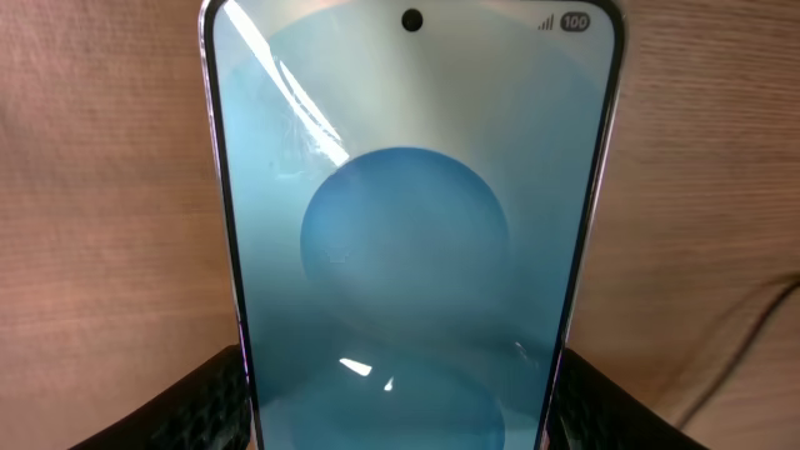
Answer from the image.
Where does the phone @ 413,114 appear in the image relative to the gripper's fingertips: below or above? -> The phone @ 413,114 appears above the gripper's fingertips in the image.
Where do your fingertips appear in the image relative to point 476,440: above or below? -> The fingertips appear above point 476,440 in the image.
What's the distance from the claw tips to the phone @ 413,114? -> Distance is 5.8 cm.
